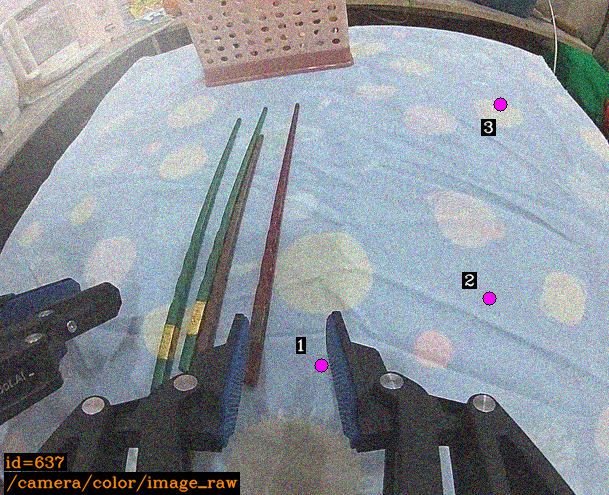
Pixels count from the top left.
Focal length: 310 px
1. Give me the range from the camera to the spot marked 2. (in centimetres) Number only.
14.3
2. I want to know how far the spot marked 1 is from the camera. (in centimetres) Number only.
13.9
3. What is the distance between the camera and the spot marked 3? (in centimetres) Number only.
24.6
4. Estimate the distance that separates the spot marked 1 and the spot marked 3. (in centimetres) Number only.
29.6
